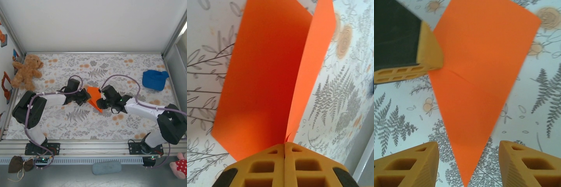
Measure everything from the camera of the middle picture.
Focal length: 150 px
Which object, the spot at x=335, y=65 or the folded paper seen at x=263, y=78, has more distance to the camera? Probably the spot at x=335, y=65.
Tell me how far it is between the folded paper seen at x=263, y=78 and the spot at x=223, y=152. 6.0cm
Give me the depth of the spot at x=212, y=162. Approximately 10.3cm.
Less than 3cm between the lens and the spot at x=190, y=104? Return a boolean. False
